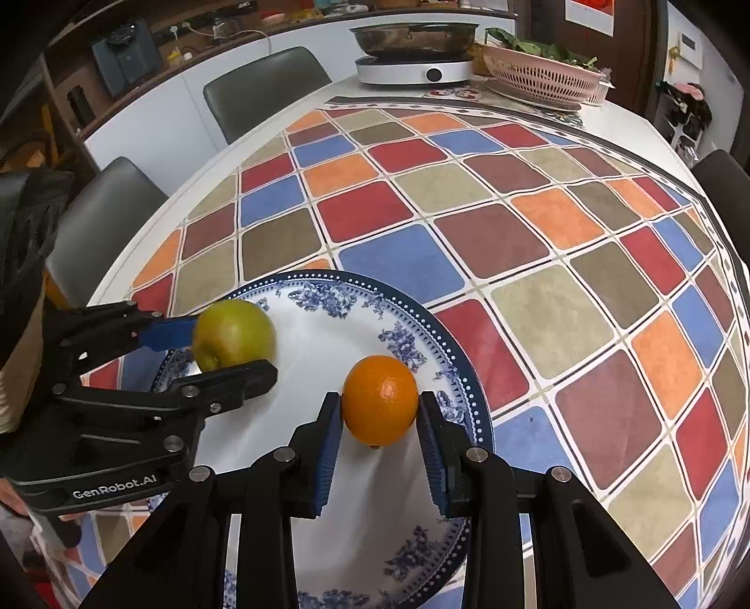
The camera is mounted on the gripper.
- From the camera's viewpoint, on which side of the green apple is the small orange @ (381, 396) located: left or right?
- right
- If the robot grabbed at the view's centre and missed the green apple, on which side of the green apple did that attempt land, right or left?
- right
